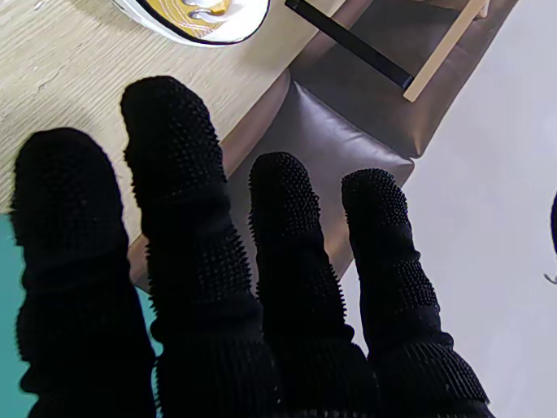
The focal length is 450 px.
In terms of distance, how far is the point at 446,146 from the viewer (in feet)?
1.869

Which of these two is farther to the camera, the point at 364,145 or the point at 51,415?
the point at 364,145

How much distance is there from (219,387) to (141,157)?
40 mm

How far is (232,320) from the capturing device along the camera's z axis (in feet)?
0.254

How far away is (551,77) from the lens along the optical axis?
0.590 metres

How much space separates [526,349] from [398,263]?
0.498 metres

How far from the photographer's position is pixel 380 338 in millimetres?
104

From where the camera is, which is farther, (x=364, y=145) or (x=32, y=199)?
(x=364, y=145)

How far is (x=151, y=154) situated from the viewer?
77 mm

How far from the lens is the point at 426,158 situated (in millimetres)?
570

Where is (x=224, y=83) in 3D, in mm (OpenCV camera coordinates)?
(-56, -133, 464)

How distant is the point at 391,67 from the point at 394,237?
1.209ft

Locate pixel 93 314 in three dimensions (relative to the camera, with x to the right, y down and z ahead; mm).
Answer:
(-30, 17, 75)

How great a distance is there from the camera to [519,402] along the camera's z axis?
502mm

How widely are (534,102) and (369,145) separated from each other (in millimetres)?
238

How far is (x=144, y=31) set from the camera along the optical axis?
28.4cm

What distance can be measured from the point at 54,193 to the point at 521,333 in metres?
0.563

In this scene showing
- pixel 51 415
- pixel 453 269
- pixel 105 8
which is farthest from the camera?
pixel 453 269

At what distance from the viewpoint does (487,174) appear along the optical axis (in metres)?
0.555

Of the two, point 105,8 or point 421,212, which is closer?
point 105,8

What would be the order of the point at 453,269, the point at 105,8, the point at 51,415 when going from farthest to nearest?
the point at 453,269, the point at 105,8, the point at 51,415

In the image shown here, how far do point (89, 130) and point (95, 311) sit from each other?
0.260 metres

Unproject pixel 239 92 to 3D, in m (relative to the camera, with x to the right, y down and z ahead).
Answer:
(-0.045, -0.138, 0.519)
